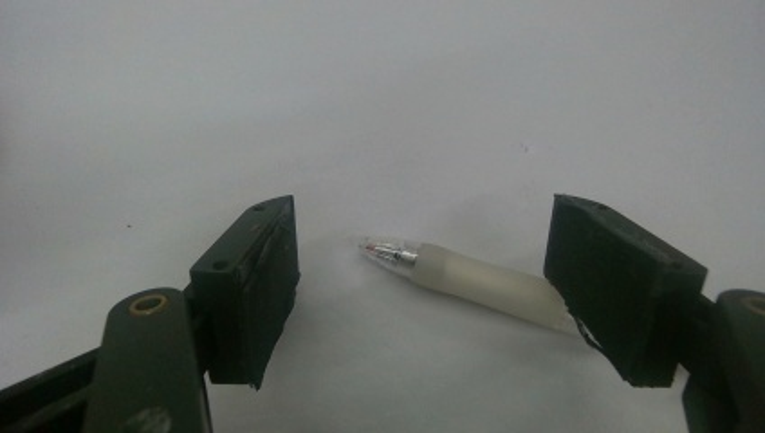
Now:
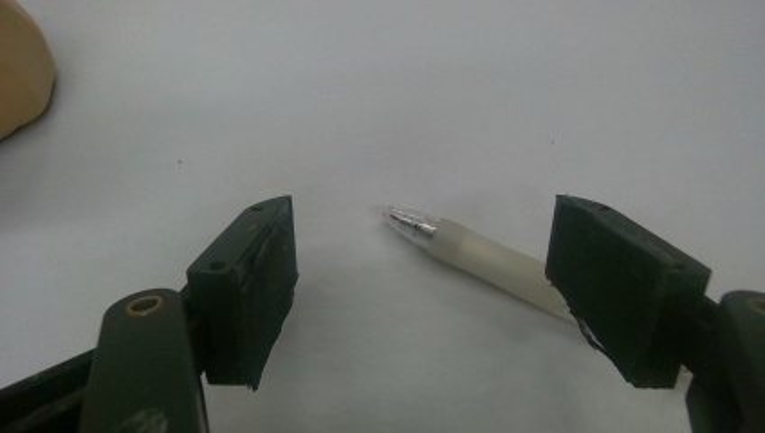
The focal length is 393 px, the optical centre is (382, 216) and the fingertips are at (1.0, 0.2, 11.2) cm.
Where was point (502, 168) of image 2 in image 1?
[480, 179]
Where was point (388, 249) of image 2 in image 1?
[369, 281]
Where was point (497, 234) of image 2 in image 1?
[483, 249]
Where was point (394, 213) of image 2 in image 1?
[370, 245]
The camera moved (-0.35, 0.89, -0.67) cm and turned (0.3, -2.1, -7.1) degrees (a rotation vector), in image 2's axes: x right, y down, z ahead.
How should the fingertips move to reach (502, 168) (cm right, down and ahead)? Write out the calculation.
In image 1: (480, 179)
Lens distortion: small
Corrected for the turn = (480, 179) rotated by (-0.3, 2.1, 7.1) degrees = (499, 194)
Shift in y = 194 - 168 = 26 px
Pixels from centre = 194 - 216 = -22 px
Depth = (focal length * move down - pixels from centre * move ahead) / shift = (393 * 0.89 - (-22) * (-0.67)) / 26 = (349.77 - 14.74) / 26 = 335.03 / 26 = 12.9 cm
Right of the camera = (x - centre x) * depth / focal length = (502 - 382) * 12.9 / 393 = 3.9 cm
Down from the camera = (y - centre y) * depth / focal length = (168 - 216) * 12.9 / 393 = -1.6 cm
From the fingertips = (right, down, depth) - fingertips = (3.9, -1.6, 12.9) - (1.0, 0.2, 11.2) = (2.9, -1.8, 1.7) cm
Between the fingers? no
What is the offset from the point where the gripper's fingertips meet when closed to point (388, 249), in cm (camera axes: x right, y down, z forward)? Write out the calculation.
In image 1: (369, 281)
Lens distortion: small
Corrected for the turn = (369, 281) rotated by (-0.3, 2.1, 7.1) degrees = (375, 282)
Shift in y = 282 - 249 = 33 px
Pixels from centre = 282 - 216 = 66 px
Depth = (focal length * move down - pixels from centre * move ahead) / shift = (393 * 0.89 - 66 * (-0.67)) / 33 = (349.77 - (-44.22)) / 33 = 393.99 / 33 = 11.9 cm
Right of the camera = (x - centre x) * depth / focal length = (388 - 382) * 11.9 / 393 = 0.2 cm
Down from the camera = (y - centre y) * depth / focal length = (249 - 216) * 11.9 / 393 = 1.0 cm
From the fingertips = (right, down, depth) - fingertips = (0.2, 1.0, 11.9) - (1.0, 0.2, 11.2) = (-0.8, 0.8, 0.7) cm
Between the fingers? yes
